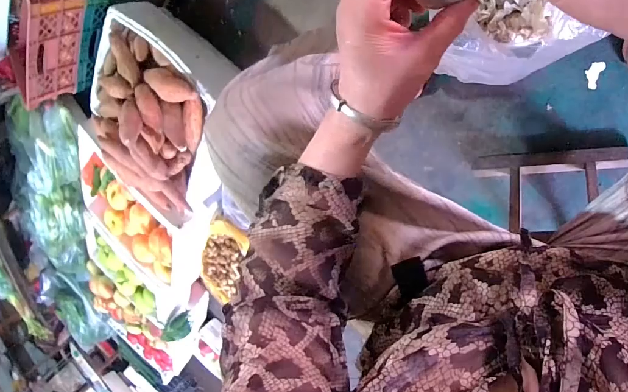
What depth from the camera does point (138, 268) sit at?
3.656ft

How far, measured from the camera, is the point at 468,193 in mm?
719

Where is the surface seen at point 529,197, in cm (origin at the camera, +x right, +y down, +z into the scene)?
(41.4, 1.1, 64.3)

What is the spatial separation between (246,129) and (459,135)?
19.27 inches

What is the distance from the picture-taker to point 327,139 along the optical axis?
27.5cm

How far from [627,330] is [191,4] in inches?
46.42

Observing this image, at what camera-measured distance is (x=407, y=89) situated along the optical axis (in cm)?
23.2

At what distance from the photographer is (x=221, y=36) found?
0.941m

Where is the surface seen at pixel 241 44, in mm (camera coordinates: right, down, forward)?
(-207, -377, 910)

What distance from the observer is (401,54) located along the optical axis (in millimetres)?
218

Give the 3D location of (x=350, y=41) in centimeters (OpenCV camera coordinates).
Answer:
(2.0, -9.7, 22.3)

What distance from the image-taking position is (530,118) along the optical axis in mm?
594

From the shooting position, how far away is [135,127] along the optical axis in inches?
27.00

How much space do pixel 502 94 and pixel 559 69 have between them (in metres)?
0.119

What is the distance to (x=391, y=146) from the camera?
0.777m
